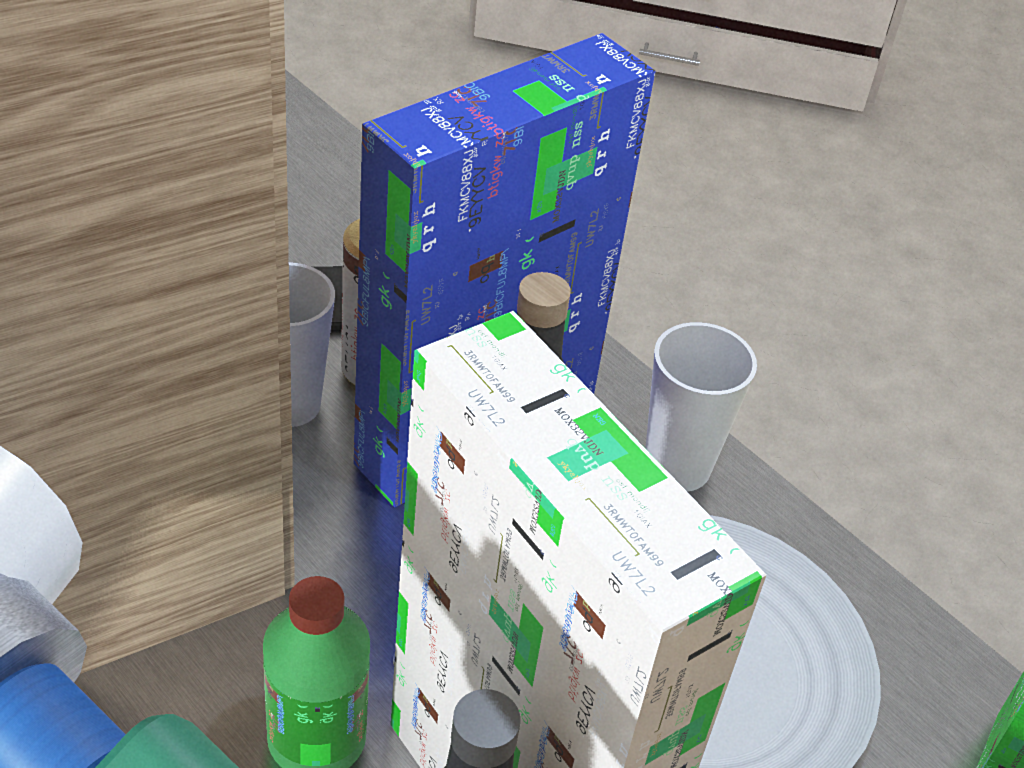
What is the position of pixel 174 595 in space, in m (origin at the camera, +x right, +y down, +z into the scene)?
(-0.209, 0.131, 0.908)

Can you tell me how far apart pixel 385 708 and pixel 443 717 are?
0.335 ft

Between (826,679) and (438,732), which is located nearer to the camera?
(438,732)

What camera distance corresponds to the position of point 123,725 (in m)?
0.889

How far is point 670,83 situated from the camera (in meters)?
2.793

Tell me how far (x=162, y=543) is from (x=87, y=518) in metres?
0.060

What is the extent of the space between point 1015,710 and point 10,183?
62.1 centimetres

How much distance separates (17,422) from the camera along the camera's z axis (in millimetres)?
747

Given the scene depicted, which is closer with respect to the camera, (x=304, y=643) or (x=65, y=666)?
(x=65, y=666)

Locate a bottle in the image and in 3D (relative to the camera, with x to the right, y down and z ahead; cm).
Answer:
[316,679], at (-10.7, 16.2, 80.7)

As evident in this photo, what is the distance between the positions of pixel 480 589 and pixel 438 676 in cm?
11.2

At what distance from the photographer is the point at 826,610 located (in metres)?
0.982

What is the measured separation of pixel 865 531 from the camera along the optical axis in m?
2.042

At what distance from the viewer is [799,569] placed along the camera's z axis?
1002 millimetres

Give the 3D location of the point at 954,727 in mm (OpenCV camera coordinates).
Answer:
(285, 221, 944)

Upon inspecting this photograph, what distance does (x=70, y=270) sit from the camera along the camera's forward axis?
0.700m

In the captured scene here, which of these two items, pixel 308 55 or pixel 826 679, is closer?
pixel 826 679

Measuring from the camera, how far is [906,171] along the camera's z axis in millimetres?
2661
